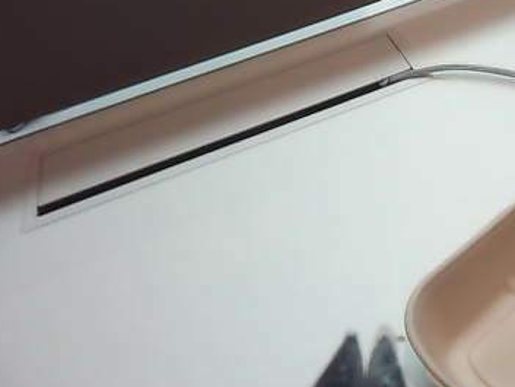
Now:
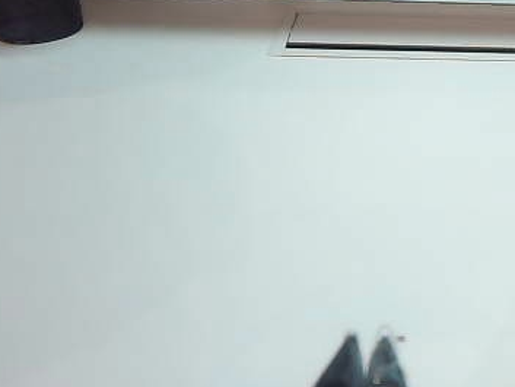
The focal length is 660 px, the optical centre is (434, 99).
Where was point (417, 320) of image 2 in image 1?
out of view
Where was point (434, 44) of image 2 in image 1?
[186, 149]
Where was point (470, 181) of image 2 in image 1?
[233, 329]
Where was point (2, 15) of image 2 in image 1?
out of view
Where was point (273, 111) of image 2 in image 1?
[38, 315]
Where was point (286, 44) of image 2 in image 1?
[37, 210]
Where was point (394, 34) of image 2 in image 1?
[145, 149]
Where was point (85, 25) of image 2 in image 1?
out of view
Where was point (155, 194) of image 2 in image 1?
out of view
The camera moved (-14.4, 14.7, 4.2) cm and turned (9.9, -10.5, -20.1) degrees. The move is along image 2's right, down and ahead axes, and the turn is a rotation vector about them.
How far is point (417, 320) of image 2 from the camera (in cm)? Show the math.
Match in image 1: out of view, so can't triangulate
Depth by eye ≈ 31.8 cm
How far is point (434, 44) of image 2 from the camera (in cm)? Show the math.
Match in image 1: (186, 149)
Lens distortion: small
With the camera's turn undone = (186, 149) rotated by (-9.9, 10.5, 20.1) degrees = (290, 193)
Parallax in y = 193 − 44 = 149 px
Pixels from centre = 193 − 99 = 94 px
Depth = (focal length × move down − pixels from centre × move ahead) / parallax = (660 × 14.7 − 94 × 4.2) / 149 = (9702 − 394.8) / 149 = 9307.2 / 149 = 62.5 cm
